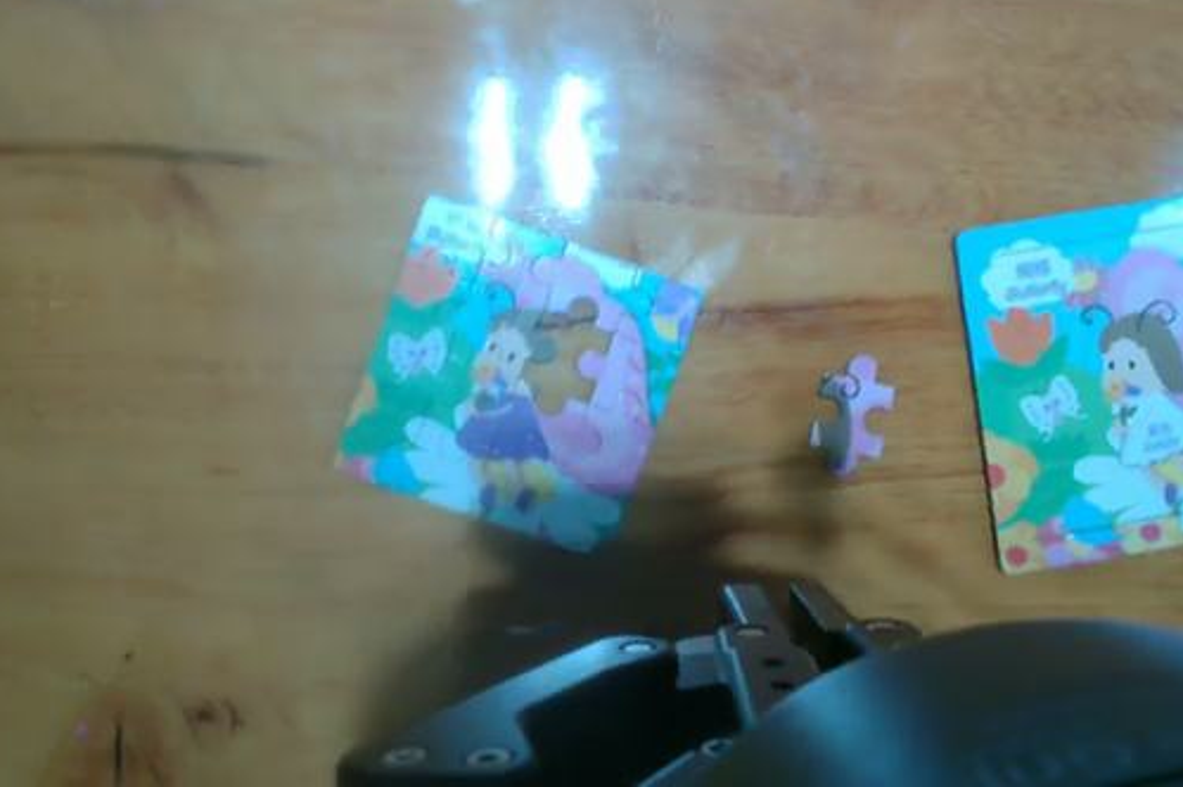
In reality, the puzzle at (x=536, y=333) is 11.9 centimeters wide.
